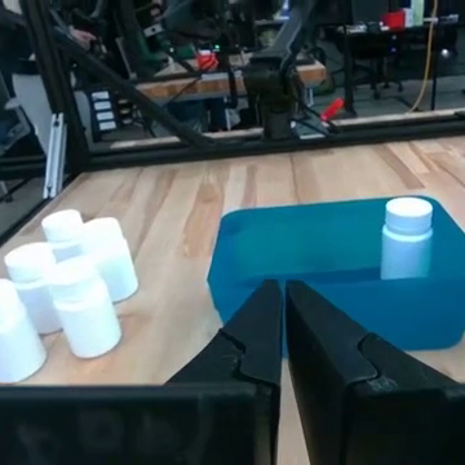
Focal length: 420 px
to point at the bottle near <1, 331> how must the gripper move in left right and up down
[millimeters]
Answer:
Left: 187 millimetres and down: 116 millimetres
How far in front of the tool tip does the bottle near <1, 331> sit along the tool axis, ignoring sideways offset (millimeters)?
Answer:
157 millimetres
